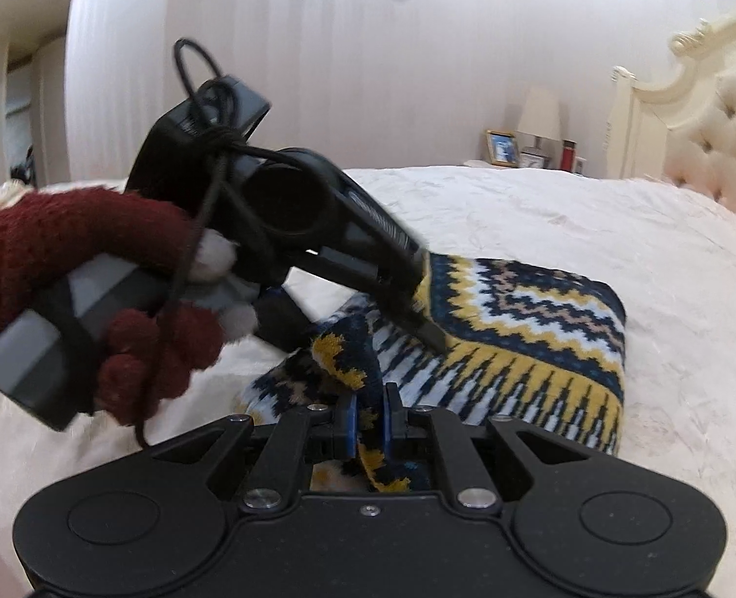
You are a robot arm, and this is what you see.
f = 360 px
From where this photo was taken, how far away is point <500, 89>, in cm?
~130.5 cm
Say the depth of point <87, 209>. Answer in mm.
~104 mm
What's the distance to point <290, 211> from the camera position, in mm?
~147 mm
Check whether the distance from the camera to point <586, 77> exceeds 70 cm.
yes
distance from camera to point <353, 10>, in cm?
~102.8 cm
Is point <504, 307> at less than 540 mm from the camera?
yes
